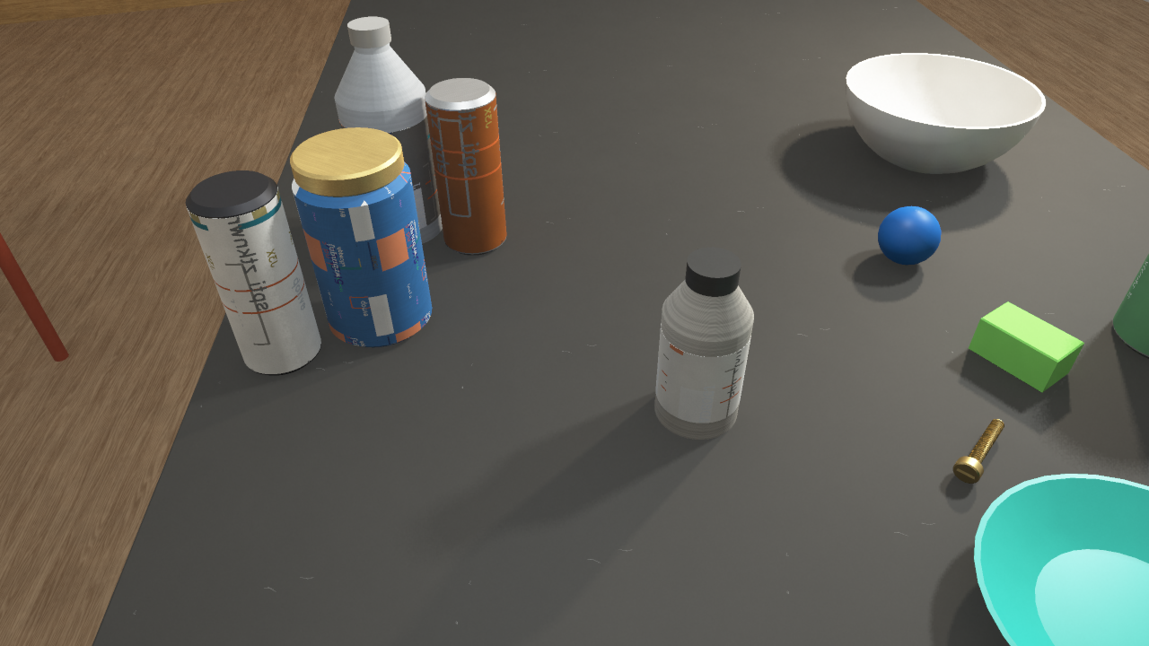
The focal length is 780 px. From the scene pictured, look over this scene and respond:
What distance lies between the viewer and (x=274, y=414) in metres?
0.513

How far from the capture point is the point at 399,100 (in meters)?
0.588

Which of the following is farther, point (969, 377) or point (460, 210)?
point (460, 210)

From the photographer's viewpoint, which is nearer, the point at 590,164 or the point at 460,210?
the point at 460,210

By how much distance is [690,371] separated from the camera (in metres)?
0.458

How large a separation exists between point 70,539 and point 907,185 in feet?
4.451

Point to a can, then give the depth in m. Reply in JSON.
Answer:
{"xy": [256, 270], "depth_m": 0.483}

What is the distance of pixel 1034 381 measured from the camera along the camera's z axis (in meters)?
0.521

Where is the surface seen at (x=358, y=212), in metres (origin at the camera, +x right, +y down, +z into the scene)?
(-0.134, -0.069, 0.487)

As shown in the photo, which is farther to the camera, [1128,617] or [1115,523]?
[1115,523]

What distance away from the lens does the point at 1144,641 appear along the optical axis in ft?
1.255

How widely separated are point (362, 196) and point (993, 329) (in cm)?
42.7

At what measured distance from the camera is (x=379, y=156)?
1.616ft

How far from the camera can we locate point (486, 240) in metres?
0.641

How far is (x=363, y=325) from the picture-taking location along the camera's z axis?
1.779 ft

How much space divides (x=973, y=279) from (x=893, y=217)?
81 millimetres

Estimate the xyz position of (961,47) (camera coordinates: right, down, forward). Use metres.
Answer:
(0.497, -0.354, 1.005)

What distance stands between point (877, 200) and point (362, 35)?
1.523ft
